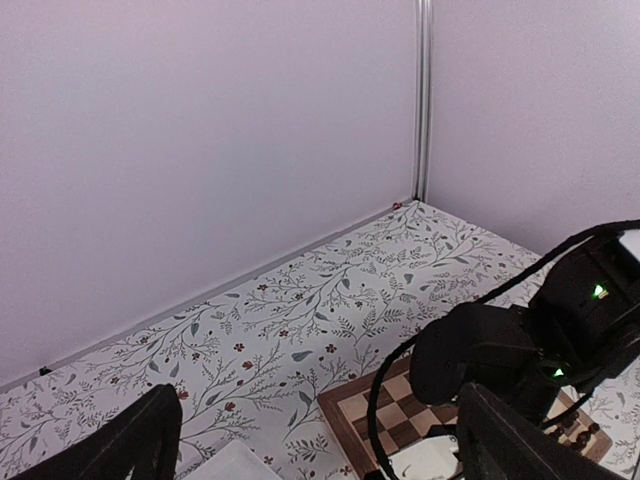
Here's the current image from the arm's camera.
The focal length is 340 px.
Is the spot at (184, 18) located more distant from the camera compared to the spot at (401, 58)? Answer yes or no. No
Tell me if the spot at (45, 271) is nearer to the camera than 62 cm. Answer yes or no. Yes
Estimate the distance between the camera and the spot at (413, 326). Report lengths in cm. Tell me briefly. 51.8 cm, roughly.
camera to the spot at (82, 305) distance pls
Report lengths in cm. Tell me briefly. Maybe 48.5 cm.
